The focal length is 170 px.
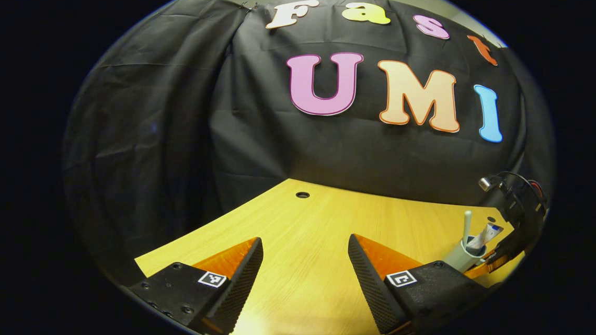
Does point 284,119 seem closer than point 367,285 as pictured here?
No

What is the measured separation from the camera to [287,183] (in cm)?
69.5

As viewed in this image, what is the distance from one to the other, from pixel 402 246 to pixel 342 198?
0.969 feet

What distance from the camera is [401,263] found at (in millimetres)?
75

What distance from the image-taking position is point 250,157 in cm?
68.4

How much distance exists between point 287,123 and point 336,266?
55.4 centimetres

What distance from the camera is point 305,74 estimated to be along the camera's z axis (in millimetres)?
537

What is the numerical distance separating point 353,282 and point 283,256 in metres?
0.150

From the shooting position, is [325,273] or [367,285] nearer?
[367,285]

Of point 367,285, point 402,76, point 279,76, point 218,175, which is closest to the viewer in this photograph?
point 367,285

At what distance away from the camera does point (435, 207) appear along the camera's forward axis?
17.99 inches

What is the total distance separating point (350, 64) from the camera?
1.517 feet

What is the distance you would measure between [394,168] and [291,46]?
68.0 centimetres

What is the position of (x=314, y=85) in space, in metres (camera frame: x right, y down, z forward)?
(0.056, -0.337, 0.539)

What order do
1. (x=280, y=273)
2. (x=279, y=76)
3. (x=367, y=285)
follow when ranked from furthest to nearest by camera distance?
(x=279, y=76)
(x=280, y=273)
(x=367, y=285)

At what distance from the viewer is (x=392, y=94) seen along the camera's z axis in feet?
1.453

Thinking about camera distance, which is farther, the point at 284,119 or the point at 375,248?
the point at 284,119

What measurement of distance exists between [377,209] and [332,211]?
0.518ft

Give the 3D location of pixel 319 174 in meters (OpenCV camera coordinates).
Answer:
(0.081, 0.032, 0.634)

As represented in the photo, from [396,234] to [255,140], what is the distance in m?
0.639

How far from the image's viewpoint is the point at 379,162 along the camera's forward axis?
0.532 m

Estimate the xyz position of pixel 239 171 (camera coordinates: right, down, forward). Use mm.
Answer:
(-262, 18, 719)

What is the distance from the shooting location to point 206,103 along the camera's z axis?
0.650 m
